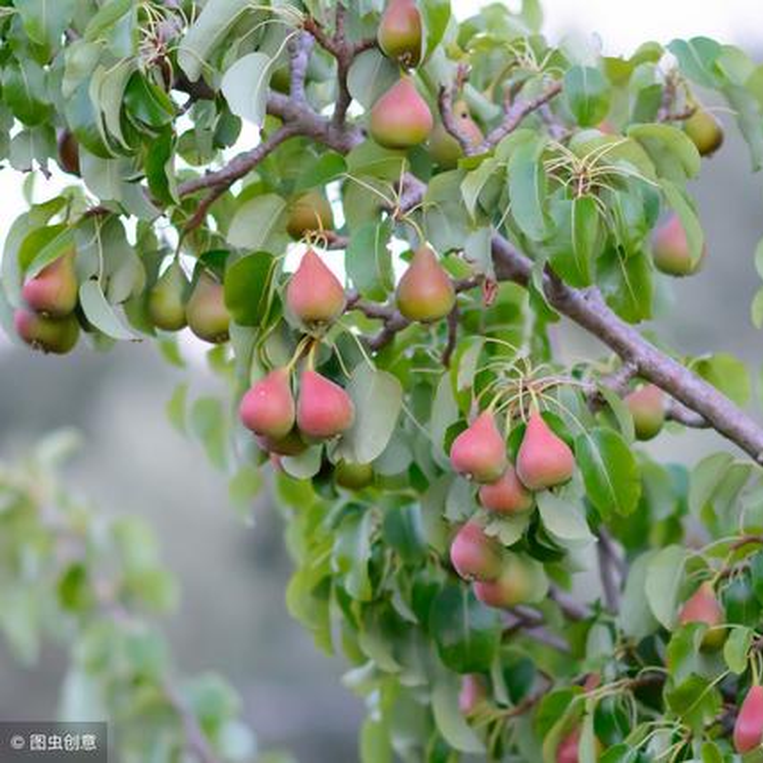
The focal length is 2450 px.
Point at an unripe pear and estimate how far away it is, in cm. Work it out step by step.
Location: (544, 456)
Endpoints: (533, 411), (551, 486)
Size in pixels = sqrt((551 - 533)^2 + (486 - 411)^2) = 77 px
True size: about 5.7 cm
Distance = focal length * true size / size in pixels = 2450 * 5.7 / 77 = 181.4 cm
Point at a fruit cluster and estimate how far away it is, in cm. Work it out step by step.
Location: (504, 501)
Endpoints: (494, 606), (533, 411)
Size in pixels = sqrt((533 - 494)^2 + (606 - 411)^2) = 199 px
True size: about 15.0 cm
Distance = focal length * true size / size in pixels = 2450 * 15.0 / 199 = 184.7 cm
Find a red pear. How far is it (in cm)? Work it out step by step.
Location: (315, 292)
Endpoints: (306, 251), (322, 324)
Size in pixels = sqrt((322 - 306)^2 + (324 - 251)^2) = 75 px
True size: about 5.6 cm
Distance = focal length * true size / size in pixels = 2450 * 5.6 / 75 = 182.9 cm
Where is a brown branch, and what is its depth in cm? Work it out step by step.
Location: (519, 115)
Endpoints: (477, 150), (561, 83)
Size in pixels = sqrt((561 - 477)^2 + (150 - 83)^2) = 107 px
True size: about 8.8 cm
Distance = focal length * true size / size in pixels = 2450 * 8.8 / 107 = 201.5 cm
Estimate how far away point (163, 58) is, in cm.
186.2
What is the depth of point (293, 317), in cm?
183.8
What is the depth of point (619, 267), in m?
1.880
